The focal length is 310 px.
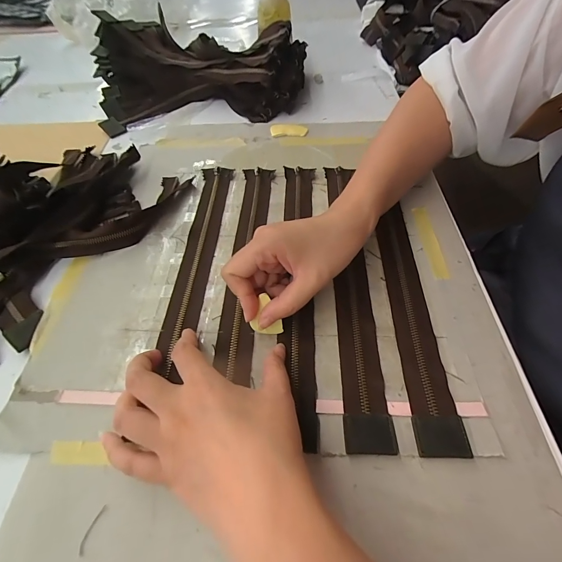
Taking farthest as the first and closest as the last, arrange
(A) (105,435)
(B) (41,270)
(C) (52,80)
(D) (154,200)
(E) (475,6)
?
(C) (52,80) → (E) (475,6) → (D) (154,200) → (B) (41,270) → (A) (105,435)

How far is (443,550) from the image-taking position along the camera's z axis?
0.613 ft

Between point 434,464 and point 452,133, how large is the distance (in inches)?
12.04

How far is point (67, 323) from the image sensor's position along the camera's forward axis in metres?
0.284

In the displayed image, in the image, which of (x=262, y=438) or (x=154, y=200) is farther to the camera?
(x=154, y=200)

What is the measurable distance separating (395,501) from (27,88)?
795 millimetres

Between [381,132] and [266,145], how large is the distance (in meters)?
0.171

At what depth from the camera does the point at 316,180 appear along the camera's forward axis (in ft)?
1.288

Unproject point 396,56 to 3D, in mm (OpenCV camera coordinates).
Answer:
(212, -410, 568)

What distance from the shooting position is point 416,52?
1.756 ft

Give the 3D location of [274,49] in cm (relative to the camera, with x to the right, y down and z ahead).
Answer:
(-0.9, -31.8, 42.7)

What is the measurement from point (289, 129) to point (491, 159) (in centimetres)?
26.0

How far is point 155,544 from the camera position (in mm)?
195

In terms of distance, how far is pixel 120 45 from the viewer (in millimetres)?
497

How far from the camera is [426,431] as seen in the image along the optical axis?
0.219m

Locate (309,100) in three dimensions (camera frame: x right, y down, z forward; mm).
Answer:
(48, -299, 514)

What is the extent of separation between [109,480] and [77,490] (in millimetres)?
21

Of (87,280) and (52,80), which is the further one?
(52,80)

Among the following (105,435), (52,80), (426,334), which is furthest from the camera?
(52,80)

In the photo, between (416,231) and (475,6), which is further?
(475,6)

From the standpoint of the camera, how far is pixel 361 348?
26.3cm

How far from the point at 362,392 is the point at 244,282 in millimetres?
125

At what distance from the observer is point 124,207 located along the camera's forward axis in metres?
0.371
